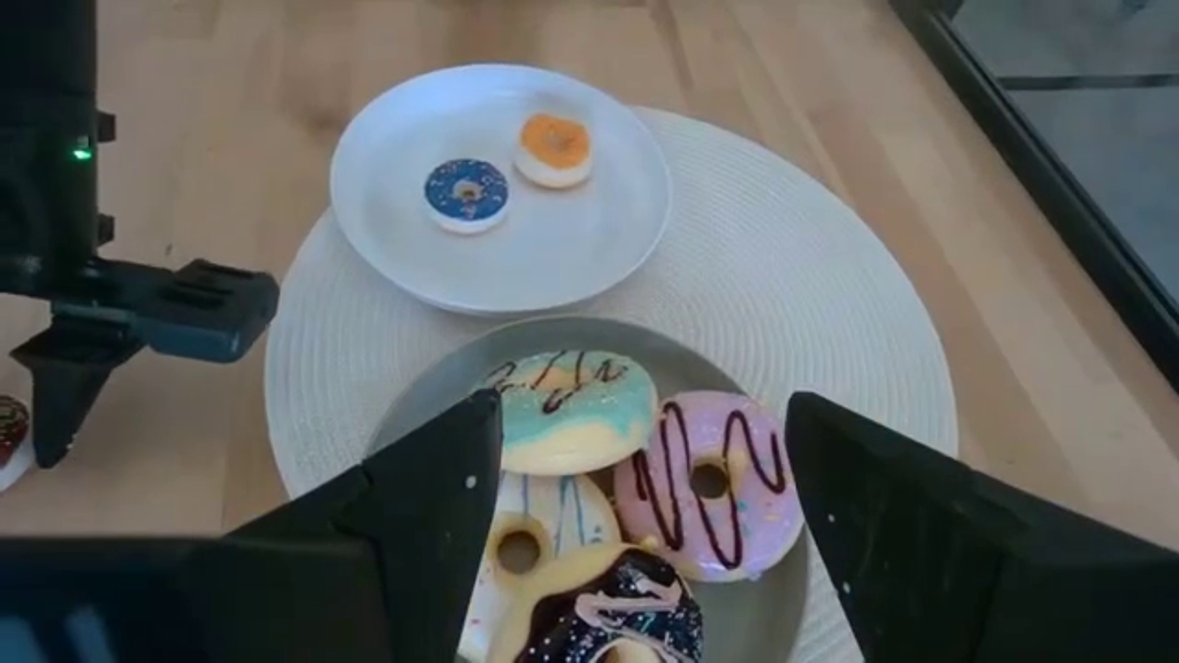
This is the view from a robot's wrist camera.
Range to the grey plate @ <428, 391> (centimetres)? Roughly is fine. 27 centimetres
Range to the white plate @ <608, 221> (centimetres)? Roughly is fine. 36 centimetres
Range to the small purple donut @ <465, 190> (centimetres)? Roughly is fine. 34 centimetres
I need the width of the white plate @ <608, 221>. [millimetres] 196 millimetres
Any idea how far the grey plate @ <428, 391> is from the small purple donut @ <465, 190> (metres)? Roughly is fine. 0.13 metres
